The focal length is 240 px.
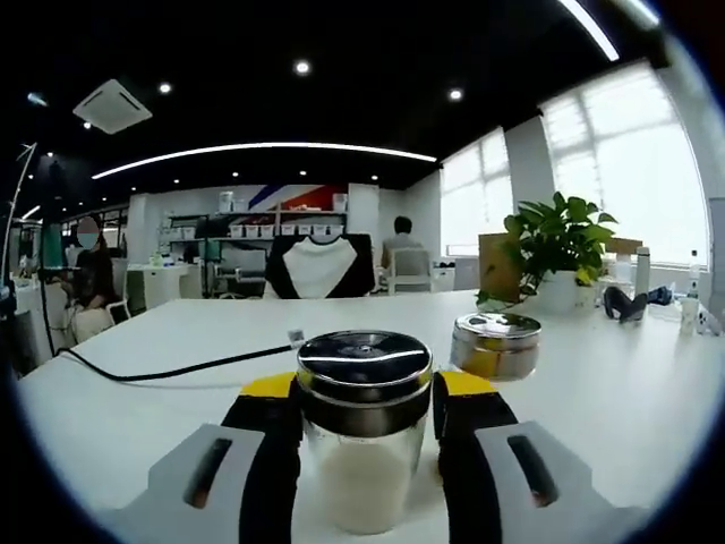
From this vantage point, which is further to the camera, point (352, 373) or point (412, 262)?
point (412, 262)

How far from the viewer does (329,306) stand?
723mm

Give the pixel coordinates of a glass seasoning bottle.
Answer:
(363, 482)

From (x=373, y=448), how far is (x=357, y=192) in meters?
5.251

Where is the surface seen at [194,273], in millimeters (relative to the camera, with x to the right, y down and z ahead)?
(-2747, 65, 2988)

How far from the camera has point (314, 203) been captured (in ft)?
15.979

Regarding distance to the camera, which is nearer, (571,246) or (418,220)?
(571,246)

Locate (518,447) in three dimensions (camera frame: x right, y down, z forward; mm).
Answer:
(41, 50, 43)

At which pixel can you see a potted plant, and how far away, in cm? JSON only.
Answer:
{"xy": [555, 244], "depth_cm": 52.6}

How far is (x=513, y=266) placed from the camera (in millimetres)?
585

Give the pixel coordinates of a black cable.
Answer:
(170,374)

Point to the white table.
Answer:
(612, 397)

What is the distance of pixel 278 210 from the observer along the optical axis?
456.1 cm

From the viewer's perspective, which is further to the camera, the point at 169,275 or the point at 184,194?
the point at 184,194

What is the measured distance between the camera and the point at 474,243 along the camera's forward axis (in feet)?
10.613

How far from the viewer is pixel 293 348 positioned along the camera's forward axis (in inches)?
9.74

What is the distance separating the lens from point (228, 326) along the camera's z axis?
453 millimetres

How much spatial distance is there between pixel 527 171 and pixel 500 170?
50.2 cm

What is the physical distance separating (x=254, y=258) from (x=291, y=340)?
171.54 inches

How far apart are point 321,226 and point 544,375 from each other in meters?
4.812

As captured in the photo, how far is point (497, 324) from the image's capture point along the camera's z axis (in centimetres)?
11.8
